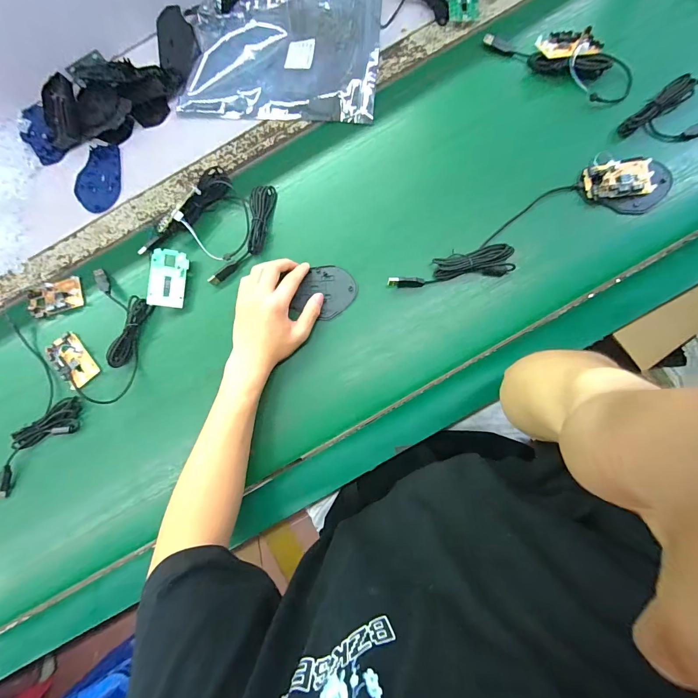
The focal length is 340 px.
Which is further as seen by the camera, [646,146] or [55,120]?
[55,120]

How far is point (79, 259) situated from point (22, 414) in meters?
0.241

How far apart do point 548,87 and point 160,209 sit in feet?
1.940

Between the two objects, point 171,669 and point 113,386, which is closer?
point 171,669

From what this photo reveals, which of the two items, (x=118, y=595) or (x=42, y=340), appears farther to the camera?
(x=42, y=340)

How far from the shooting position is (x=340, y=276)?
1.545ft

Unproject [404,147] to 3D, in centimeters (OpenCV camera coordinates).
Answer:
(8.0, -29.2, 48.9)

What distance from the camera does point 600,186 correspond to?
1.469 ft

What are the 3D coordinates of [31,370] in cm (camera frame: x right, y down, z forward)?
(-46.9, 3.2, 49.7)

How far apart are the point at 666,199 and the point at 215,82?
0.664m

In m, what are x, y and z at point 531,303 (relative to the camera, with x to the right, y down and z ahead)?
(0.243, -0.060, 0.448)

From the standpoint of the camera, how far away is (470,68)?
1.637ft

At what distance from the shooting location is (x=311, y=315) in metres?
0.443

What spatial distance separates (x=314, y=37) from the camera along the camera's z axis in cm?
52.0

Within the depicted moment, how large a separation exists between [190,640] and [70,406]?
1.243 feet

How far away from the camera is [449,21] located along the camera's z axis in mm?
507

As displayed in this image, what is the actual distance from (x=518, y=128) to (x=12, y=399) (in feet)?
2.726

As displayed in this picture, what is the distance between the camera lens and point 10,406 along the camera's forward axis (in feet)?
1.624

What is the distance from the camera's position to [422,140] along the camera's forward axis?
1.605 ft

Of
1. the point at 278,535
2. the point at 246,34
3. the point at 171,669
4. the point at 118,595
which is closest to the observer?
the point at 171,669

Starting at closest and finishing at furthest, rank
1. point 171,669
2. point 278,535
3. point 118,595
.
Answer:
point 171,669 < point 118,595 < point 278,535

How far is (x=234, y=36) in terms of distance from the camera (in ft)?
1.661

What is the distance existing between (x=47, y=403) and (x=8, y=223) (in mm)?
293
